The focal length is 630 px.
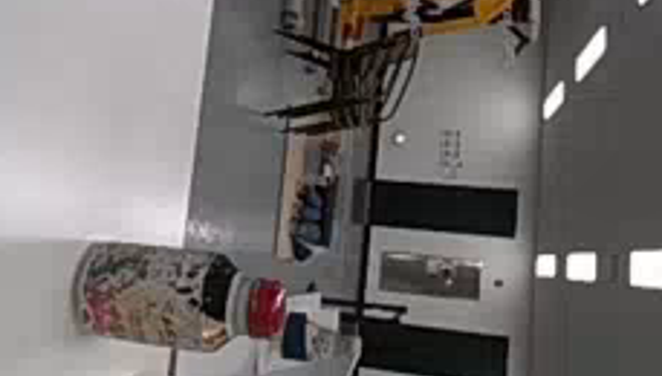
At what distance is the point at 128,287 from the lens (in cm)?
38.5

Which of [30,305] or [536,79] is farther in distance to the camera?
[536,79]

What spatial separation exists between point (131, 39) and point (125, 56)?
17mm

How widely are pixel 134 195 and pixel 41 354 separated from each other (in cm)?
14.6

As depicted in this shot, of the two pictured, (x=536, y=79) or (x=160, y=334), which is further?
(x=536, y=79)

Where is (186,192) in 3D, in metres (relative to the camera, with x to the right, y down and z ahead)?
(-0.139, 0.004, 0.586)

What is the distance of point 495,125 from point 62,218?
8.185 metres

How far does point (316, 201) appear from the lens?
17.017 ft

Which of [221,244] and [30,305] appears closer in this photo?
[30,305]

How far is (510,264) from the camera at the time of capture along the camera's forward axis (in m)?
8.334

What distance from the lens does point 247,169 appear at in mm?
3839

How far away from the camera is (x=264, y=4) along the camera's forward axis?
3.873m

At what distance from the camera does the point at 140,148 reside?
48.0 centimetres

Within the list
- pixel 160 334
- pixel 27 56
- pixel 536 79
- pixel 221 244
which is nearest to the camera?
pixel 27 56

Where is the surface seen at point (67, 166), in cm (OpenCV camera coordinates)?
(-16.6, -1.4, 37.9)

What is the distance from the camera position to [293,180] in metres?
4.855

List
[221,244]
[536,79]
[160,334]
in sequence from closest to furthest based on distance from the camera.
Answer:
[160,334] < [221,244] < [536,79]

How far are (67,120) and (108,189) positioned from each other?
0.073 meters

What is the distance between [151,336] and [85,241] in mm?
80

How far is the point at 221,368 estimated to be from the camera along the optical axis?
43.08 inches

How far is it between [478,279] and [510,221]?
85.4cm

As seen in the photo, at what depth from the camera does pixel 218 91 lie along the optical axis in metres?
3.257

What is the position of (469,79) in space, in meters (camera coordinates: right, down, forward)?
(1.747, -1.398, 8.226)
